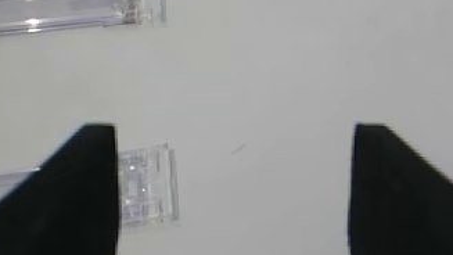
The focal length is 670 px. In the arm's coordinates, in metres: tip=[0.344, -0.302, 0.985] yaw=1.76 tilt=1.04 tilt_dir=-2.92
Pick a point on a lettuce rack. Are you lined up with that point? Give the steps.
Lettuce rack: at (143, 183)
Spot straight below the gripper: below the picture
Error right in the picture ≈ -0.055 m
Error up in the picture ≈ 0.095 m
Picture right, in the arm's axes = (cos(yaw), sin(yaw)) = (cos(1.76), sin(1.76)) = (-0.188, 0.982)
Picture up, in the arm's axes = (-sin(yaw), cos(yaw)) = (-0.982, -0.188)
Move = error right × picture right + error up × picture up = -0.055 × (-0.188, 0.982) + 0.095 × (-0.982, -0.188) = (-0.083, -0.072) m
Goal = tip + move = (0.344, -0.302) + (-0.083, -0.072) = (0.261, -0.374) m
Length of the move = √((-0.083)² + (-0.072)²) = 0.110 m
Lined up (within 0.02 m)? 0.110 ≥ 0.02, so no
